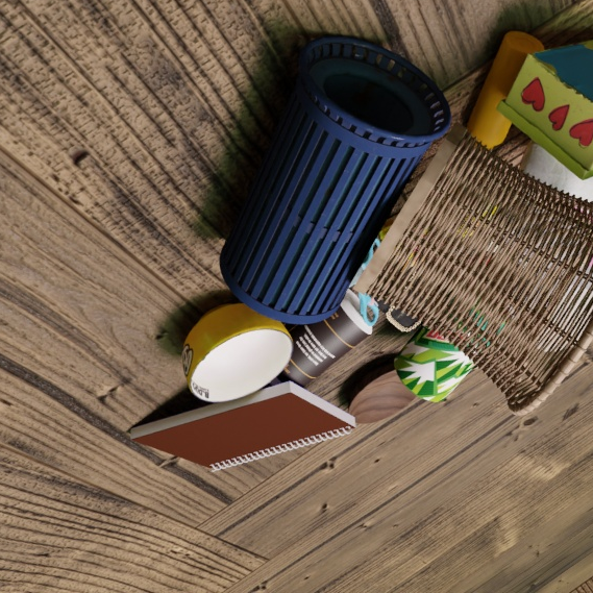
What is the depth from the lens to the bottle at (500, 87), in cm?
98.6
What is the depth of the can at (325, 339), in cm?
109.9
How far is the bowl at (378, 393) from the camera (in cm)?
130.7
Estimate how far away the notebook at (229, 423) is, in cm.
114.4
